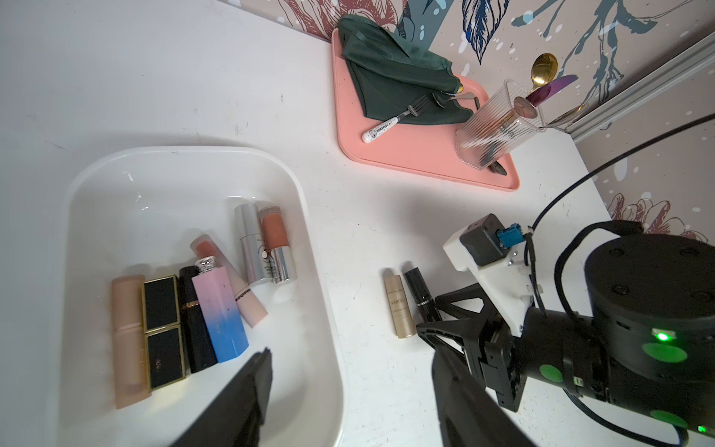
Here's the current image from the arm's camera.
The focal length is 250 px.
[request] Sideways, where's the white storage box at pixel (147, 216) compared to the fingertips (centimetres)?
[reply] left: 19.1 centimetres
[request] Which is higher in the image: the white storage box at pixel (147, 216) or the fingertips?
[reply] the white storage box at pixel (147, 216)
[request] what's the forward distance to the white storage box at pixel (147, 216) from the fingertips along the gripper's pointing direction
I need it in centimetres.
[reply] 14.6 centimetres
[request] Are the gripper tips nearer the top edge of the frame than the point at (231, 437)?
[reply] yes
